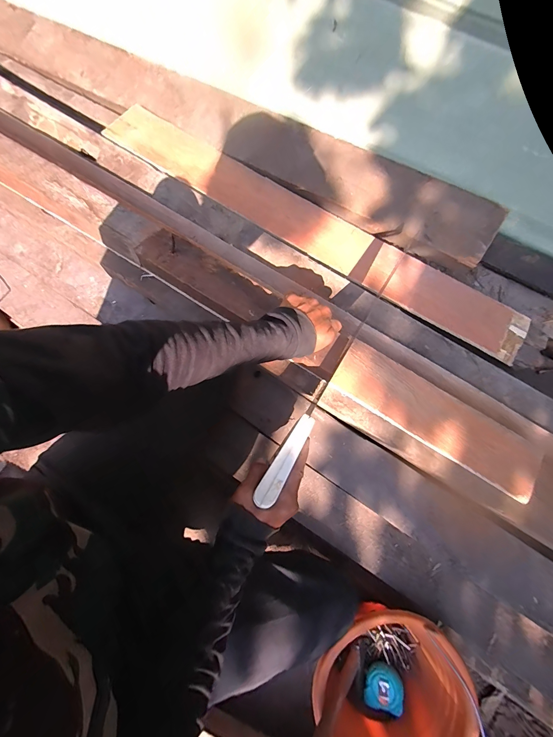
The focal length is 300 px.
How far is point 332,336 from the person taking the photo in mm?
469

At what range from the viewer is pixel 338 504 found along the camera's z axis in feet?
1.953

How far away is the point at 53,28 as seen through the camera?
74.3 cm

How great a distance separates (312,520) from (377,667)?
30.2cm

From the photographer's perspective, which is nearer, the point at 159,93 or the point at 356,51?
the point at 356,51

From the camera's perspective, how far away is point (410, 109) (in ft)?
2.066

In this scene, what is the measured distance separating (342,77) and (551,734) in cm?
140.5

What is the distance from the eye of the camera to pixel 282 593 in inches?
18.64

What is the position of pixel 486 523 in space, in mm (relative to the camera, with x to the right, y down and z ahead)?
(361, 267, 517)

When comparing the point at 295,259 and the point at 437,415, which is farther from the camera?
the point at 295,259

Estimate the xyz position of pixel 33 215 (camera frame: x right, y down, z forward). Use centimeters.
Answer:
(-46.7, -29.3, 57.7)

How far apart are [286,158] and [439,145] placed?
32.9cm

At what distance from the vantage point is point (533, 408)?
57.6cm

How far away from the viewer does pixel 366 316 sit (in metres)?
0.610

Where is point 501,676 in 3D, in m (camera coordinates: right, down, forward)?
(0.436, 0.596, 0.580)

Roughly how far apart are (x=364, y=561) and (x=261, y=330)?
1.610ft

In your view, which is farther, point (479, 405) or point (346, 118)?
point (346, 118)

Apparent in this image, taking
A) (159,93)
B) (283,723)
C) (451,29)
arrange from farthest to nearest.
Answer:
(159,93), (451,29), (283,723)

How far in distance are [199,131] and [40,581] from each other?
2.774 ft

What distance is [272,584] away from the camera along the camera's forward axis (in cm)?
47.9

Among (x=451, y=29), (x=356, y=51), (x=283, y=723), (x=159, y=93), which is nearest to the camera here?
(x=283, y=723)

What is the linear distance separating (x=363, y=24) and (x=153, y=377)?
0.803 m

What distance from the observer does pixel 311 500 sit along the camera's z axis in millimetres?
600
